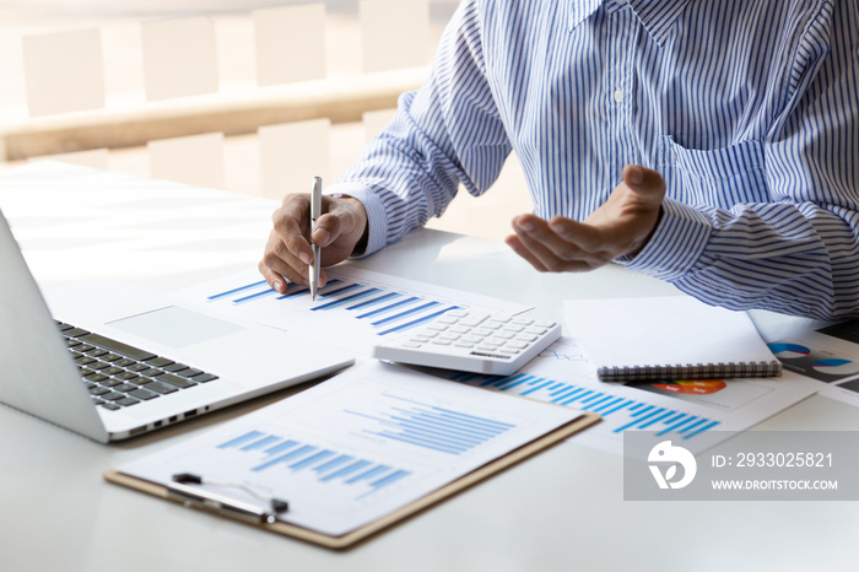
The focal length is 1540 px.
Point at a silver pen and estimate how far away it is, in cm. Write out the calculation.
Position in the image: (313, 225)
Edge pixels: (313, 300), (315, 177)
Apparent span = √((315 − 313)² + (300 − 177)²) = 123 px
Physical span ≈ 12.8 cm
Distance from the camera = focal length × physical span / apparent span = 1540 × 12.8 / 123 = 160.3 cm
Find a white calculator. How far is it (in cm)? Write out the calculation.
Position in the image: (471, 341)
Edge pixels: (373, 349), (560, 334)
Apparent span = √((560 − 373)² + (349 − 334)²) = 188 px
Physical span ≈ 16.4 cm
Distance from the camera = focal length × physical span / apparent span = 1540 × 16.4 / 188 = 134.3 cm
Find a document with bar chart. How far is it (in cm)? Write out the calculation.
Position in the image: (358, 443)
Edge pixels: (123, 473), (594, 417)
Apparent span = √((594 − 123)² + (473 − 417)²) = 474 px
Physical span ≈ 36.7 cm
Distance from the camera = focal length × physical span / apparent span = 1540 × 36.7 / 474 = 119.2 cm
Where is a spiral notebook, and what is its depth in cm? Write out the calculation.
Position in the image: (668, 340)
Edge pixels: (565, 328), (781, 365)
Apparent span = √((781 − 565)² + (365 − 328)²) = 219 px
Physical span ≈ 19.4 cm
Distance from the camera = focal length × physical span / apparent span = 1540 × 19.4 / 219 = 136.4 cm
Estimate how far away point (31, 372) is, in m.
1.214
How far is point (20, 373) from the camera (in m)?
1.229
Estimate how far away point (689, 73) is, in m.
1.597
